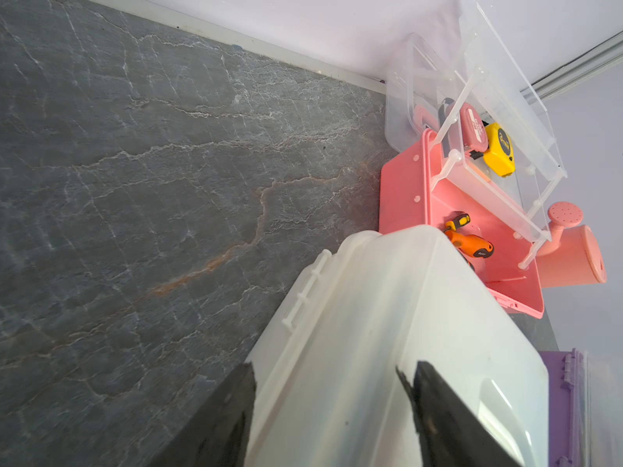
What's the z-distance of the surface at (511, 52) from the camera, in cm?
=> Estimated at 42.1 cm.
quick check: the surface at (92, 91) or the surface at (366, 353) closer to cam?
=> The surface at (366, 353), by the look of it.
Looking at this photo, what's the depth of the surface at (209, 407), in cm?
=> Roughly 7.5 cm from the viewpoint.
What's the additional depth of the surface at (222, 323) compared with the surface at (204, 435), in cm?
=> Depth difference is 12.0 cm.
